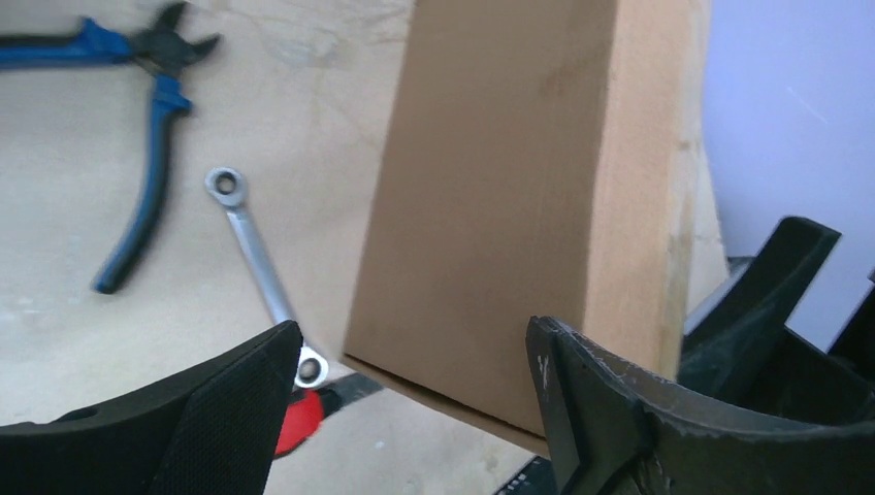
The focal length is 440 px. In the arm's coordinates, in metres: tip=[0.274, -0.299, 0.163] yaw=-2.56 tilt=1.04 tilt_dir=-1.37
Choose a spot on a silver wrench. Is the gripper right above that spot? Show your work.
Silver wrench: at (226, 183)
Spot straight below the gripper: (299, 308)
Offset right in the image ≈ -0.045 m
Offset up in the image ≈ 0.072 m
Image right, in the arm's axes = (cos(yaw), sin(yaw)) = (cos(-2.56), sin(-2.56)) = (-0.836, -0.549)
Image up, in the arm's axes = (-sin(yaw), cos(yaw)) = (0.549, -0.836)
Move = offset right · image right + offset up · image up = -0.045 · (-0.836, -0.549) + 0.072 · (0.549, -0.836) = (0.077, -0.035) m
New position = tip + move = (0.274, -0.299) + (0.077, -0.035) = (0.351, -0.334) m
Length of the move = √(0.077² + (-0.035)²) = 0.085 m
Lined up (within 0.02 m)? 0.085 ≥ 0.02, so no
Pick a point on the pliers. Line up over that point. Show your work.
Pliers: at (92, 46)
Spot straight below the gripper: (299, 308)
Offset right in the image ≈ -0.106 m
Offset up in the image ≈ 0.122 m
Image right, in the arm's axes = (cos(yaw), sin(yaw)) = (cos(-2.56), sin(-2.56)) = (-0.836, -0.549)
Image up, in the arm's axes = (-sin(yaw), cos(yaw)) = (0.549, -0.836)
Move = offset right · image right + offset up · image up = -0.106 · (-0.836, -0.549) + 0.122 · (0.549, -0.836) = (0.156, -0.044) m
New position = tip + move = (0.274, -0.299) + (0.156, -0.044) = (0.430, -0.343) m
Length of the move = √(0.156² + (-0.044)²) = 0.162 m
Lined up before moving (within 0.02 m)? 0.162 ≥ 0.02, so no
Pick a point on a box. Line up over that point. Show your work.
Box: at (545, 155)
Spot straight below the gripper: (299, 308)
Offset right in the image ≈ 0.056 m
Offset up in the image ≈ 0.067 m
Image right, in the arm's axes = (cos(yaw), sin(yaw)) = (cos(-2.56), sin(-2.56)) = (-0.836, -0.549)
Image up, in the arm's axes = (-sin(yaw), cos(yaw)) = (0.549, -0.836)
Move = offset right · image right + offset up · image up = 0.056 · (-0.836, -0.549) + 0.067 · (0.549, -0.836) = (-0.010, -0.087) m
New position = tip + move = (0.274, -0.299) + (-0.010, -0.087) = (0.264, -0.386) m
Length of the move = √((-0.010)² + (-0.087)²) = 0.088 m
Lined up before moving (within 0.02 m)? 0.088 ≥ 0.02, so no
